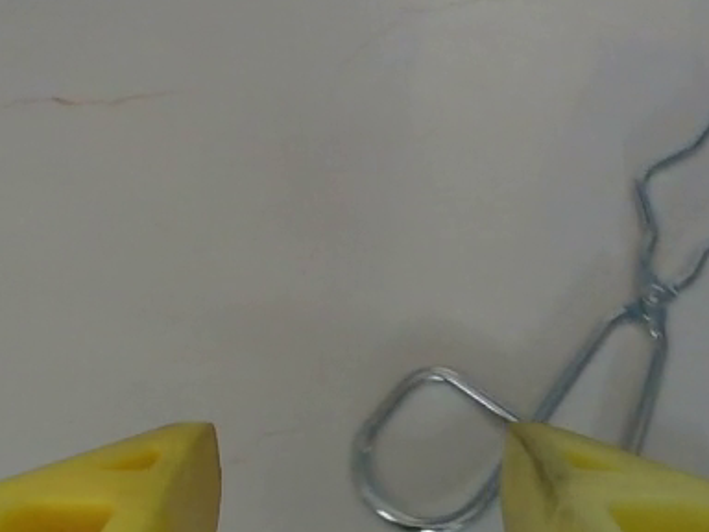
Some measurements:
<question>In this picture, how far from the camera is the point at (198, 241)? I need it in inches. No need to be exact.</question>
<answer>10 in</answer>
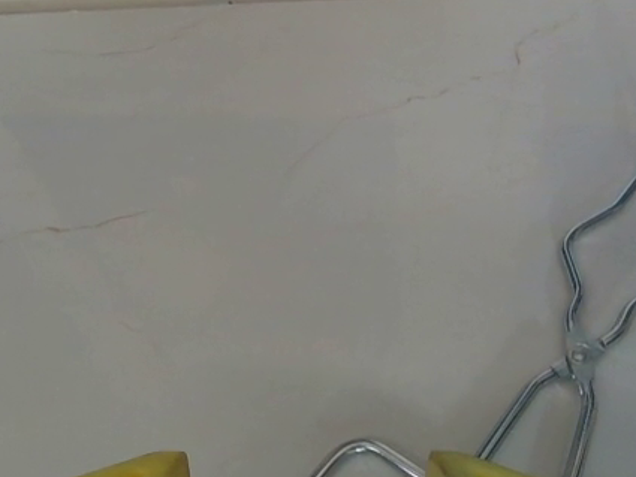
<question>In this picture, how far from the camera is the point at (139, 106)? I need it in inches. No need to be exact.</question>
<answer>13 in</answer>
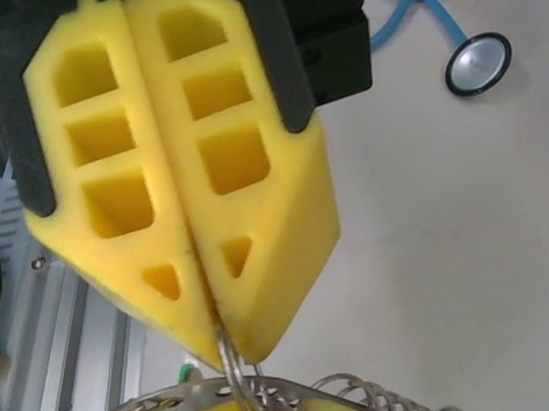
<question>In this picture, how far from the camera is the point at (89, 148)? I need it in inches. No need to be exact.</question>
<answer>4 in</answer>
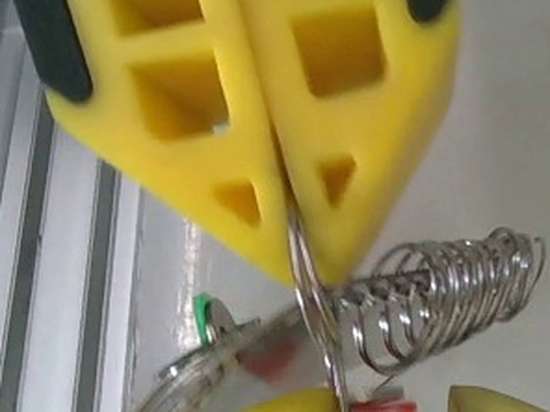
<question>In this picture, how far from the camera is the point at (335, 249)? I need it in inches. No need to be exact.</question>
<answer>4 in</answer>
